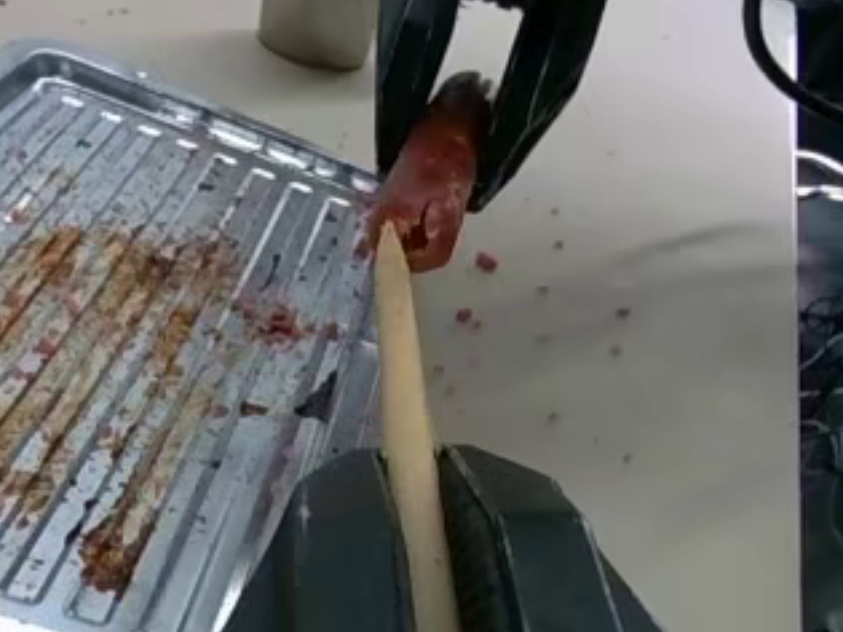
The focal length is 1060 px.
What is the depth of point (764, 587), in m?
0.244
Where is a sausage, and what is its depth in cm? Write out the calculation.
Pixel: (429, 186)
Edge pixels: (400, 157), (473, 182)
Size in pixels = √((473 − 400)² + (182 − 157)²) = 77 px
True size ≈ 1.7 cm
Distance = focal length × true size / size in pixels = 1060 × 1.7 / 77 = 23.4 cm
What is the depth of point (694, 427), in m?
0.287
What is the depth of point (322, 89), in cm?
41.8
